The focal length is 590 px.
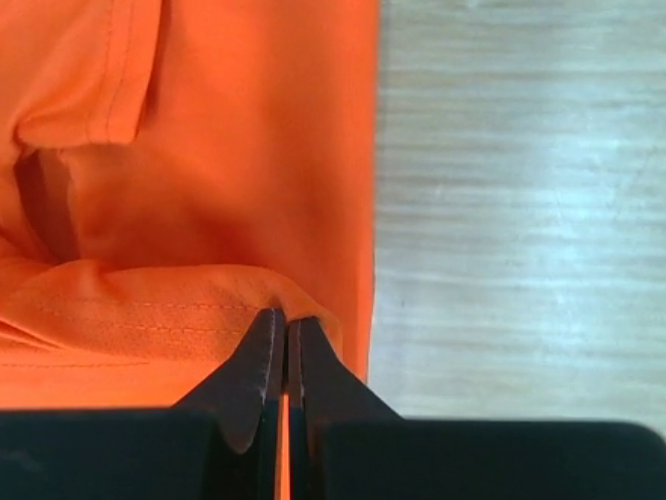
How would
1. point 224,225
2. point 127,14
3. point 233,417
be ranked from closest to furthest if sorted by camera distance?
point 233,417
point 127,14
point 224,225

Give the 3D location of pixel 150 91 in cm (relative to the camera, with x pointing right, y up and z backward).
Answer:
(-5.7, 4.9, -17.9)

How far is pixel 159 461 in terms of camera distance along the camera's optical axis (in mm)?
33

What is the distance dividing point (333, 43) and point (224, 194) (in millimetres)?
57

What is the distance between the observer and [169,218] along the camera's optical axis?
0.19m

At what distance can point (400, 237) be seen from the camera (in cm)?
19.8

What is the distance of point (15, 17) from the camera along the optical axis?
168mm

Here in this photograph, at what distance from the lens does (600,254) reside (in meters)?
0.19

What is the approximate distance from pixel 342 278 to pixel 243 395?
0.10 m

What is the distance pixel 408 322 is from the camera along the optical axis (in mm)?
208

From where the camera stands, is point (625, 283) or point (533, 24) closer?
point (533, 24)

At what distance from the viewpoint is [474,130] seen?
7.25 inches

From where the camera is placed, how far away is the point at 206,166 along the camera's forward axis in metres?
0.18

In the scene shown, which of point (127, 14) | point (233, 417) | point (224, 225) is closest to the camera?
point (233, 417)

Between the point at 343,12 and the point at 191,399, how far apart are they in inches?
4.89

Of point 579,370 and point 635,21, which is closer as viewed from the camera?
point 635,21

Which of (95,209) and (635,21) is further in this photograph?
(95,209)

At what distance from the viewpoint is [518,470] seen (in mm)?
34

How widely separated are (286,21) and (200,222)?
6.7 cm

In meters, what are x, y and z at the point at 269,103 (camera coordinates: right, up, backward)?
(-0.019, 0.044, -0.178)

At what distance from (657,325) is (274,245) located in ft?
0.42

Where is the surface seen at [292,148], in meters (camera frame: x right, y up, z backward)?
(-0.013, 0.031, -0.181)

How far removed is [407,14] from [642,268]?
109 mm
